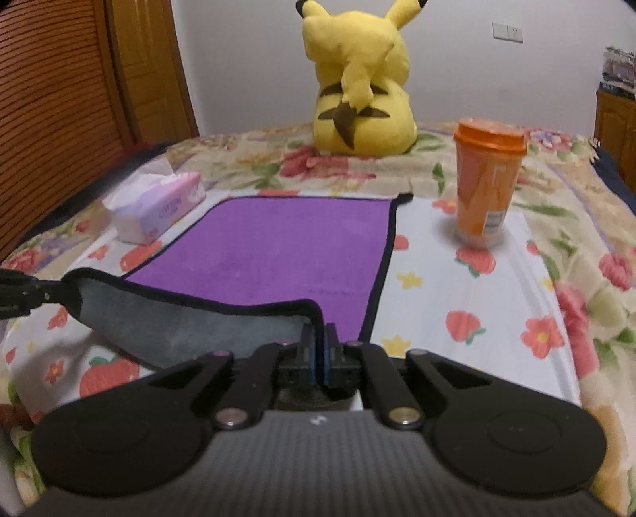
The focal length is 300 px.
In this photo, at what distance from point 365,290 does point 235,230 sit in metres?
0.209

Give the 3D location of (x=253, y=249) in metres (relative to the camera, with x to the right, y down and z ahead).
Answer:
(-0.079, -0.014, 0.346)

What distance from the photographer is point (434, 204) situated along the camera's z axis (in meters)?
0.394

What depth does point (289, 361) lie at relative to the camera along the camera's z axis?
0.093 meters

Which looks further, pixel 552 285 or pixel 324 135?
pixel 324 135

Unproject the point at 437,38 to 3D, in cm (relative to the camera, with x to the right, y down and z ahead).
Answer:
(59.7, -113.4, 108.9)

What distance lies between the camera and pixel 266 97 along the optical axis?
1.577 meters

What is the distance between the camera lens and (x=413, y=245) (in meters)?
0.322

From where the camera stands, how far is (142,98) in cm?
130.8

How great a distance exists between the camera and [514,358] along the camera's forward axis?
0.615 ft

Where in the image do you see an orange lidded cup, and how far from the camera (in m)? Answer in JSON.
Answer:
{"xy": [487, 183], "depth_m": 0.255}

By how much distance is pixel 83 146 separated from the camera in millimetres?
649

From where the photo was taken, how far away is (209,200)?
503 mm

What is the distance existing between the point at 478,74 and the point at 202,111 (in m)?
1.749

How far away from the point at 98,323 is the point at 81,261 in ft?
0.934

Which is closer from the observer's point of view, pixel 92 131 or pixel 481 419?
pixel 481 419

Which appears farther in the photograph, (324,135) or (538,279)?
(324,135)

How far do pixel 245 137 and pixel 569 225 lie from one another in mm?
955
